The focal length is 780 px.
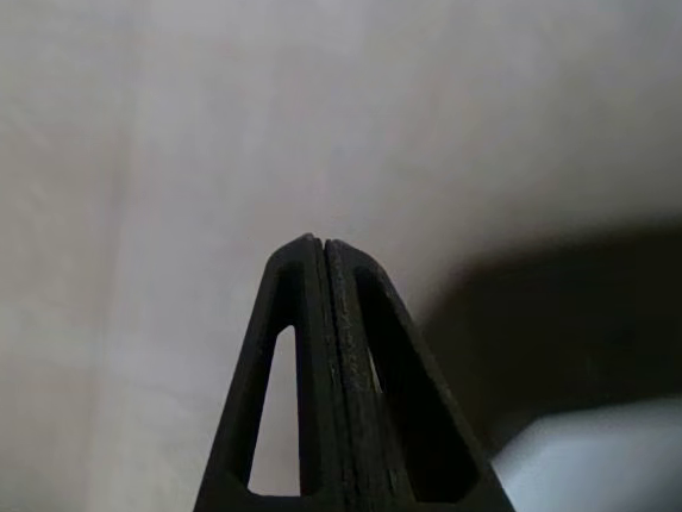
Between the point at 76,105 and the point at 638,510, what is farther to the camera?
the point at 76,105

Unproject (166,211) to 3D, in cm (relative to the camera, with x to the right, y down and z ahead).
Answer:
(-14.5, -3.6, 62.1)

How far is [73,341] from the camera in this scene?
0.71 m

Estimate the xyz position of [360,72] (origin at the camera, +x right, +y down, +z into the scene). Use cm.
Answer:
(1.1, -12.6, 54.1)

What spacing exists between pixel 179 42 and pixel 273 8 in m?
0.07

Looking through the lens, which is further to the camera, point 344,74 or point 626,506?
point 344,74

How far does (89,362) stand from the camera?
72.2cm

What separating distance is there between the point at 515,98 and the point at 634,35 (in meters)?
0.08

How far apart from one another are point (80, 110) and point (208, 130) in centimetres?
10.4

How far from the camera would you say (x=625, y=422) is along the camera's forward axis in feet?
1.18

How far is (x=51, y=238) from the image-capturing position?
64.8 cm

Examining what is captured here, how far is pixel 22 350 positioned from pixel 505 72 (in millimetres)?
511

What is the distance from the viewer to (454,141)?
55.9 cm

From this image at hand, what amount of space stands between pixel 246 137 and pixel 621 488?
13.68 inches

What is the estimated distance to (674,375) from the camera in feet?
1.18

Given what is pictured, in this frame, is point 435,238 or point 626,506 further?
point 435,238

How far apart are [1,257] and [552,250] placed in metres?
0.47

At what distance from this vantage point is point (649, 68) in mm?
529

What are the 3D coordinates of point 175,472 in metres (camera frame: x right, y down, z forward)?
(-0.177, 0.230, 0.792)

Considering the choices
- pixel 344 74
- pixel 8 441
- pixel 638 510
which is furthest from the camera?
pixel 8 441

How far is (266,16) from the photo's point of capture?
1.729 feet

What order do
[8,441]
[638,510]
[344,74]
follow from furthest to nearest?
[8,441] > [344,74] > [638,510]

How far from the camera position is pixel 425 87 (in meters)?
0.54
